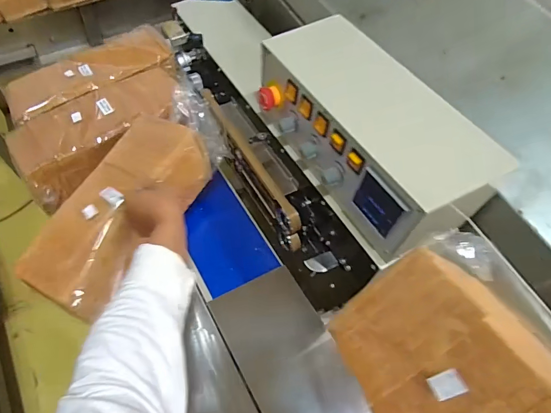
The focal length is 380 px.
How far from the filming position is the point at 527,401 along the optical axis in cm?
27.1

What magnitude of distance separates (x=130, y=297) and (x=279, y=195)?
342 millimetres

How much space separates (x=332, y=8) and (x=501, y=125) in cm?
34.8

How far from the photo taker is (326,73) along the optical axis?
1.963 feet

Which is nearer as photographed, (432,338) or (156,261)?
(432,338)

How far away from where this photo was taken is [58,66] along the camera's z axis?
2.450ft

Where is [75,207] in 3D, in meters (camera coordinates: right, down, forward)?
(-0.313, 0.001, 0.546)

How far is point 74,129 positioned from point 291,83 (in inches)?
15.81

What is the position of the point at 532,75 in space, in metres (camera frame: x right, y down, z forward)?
(0.315, -0.162, 0.548)

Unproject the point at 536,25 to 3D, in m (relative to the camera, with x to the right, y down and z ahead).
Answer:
(0.322, -0.227, 0.557)

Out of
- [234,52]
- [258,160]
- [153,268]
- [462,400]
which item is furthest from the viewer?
[234,52]

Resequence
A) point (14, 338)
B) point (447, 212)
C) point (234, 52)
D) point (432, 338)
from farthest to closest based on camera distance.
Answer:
point (14, 338), point (234, 52), point (447, 212), point (432, 338)

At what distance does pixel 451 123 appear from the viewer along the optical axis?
0.529 metres

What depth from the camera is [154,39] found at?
2.646 ft

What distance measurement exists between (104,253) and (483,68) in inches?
22.65

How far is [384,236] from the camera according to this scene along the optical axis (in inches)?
20.22

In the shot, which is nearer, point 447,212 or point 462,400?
point 462,400

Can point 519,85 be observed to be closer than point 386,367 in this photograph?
No

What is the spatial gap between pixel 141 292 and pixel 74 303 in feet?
0.609

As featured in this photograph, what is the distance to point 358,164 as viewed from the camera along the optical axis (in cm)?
51.0

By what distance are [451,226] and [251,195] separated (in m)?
0.334

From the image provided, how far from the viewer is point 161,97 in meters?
0.710

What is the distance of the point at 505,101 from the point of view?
0.550 meters
